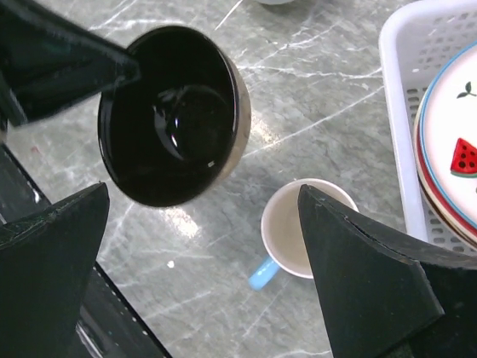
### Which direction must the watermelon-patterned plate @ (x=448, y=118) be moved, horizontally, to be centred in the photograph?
Left.

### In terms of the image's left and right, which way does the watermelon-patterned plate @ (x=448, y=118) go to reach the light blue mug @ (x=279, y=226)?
Left.

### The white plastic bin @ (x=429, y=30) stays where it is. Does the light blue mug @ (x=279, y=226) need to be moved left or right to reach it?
Right.

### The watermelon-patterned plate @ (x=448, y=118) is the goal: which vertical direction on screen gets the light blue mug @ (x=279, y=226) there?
Up.

